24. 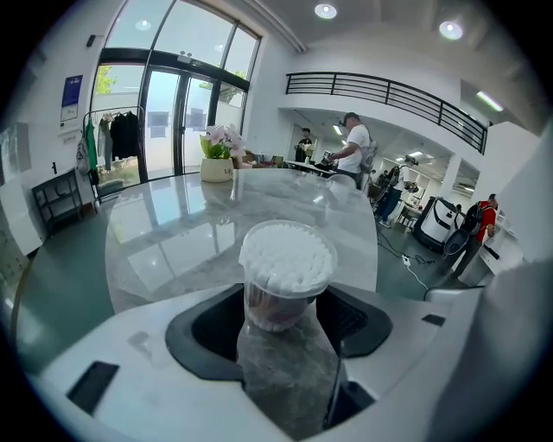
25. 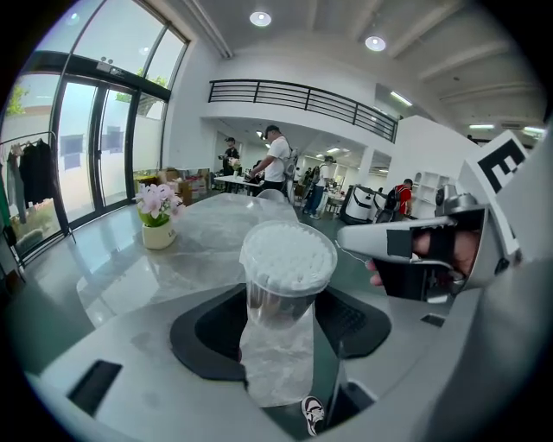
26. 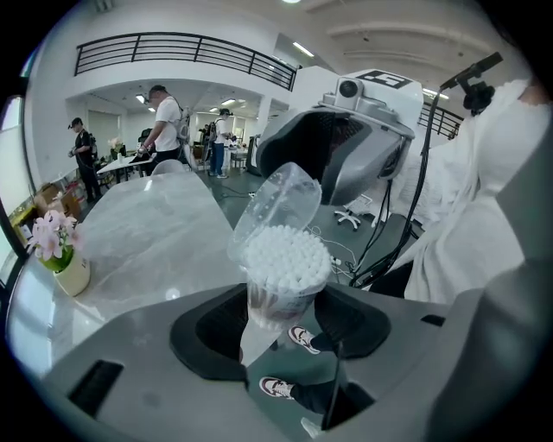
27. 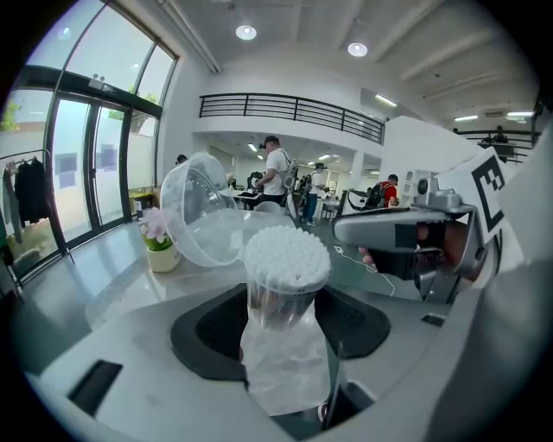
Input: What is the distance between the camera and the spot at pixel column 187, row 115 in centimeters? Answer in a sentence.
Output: The spot at pixel column 187, row 115 sits 268.8 cm from the camera.
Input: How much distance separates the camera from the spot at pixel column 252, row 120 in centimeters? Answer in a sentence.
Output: The distance from the camera to the spot at pixel column 252, row 120 is 316.4 cm.
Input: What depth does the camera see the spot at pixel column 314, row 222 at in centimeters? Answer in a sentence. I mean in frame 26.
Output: The range from the camera to the spot at pixel column 314, row 222 is 204.2 cm.
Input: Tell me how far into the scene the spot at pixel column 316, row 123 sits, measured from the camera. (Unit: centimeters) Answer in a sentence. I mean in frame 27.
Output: The spot at pixel column 316, row 123 is at a depth of 331.0 cm.
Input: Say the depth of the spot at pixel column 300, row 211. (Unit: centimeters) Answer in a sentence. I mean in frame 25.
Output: The depth of the spot at pixel column 300, row 211 is 347.8 cm.
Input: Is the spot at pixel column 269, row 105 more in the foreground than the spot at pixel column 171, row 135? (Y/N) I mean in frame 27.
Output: N
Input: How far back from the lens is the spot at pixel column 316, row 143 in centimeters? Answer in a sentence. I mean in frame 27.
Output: Seen from the camera, the spot at pixel column 316, row 143 lies at a depth of 371.1 cm.
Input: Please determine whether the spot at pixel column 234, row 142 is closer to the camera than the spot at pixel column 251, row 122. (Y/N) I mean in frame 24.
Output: Y
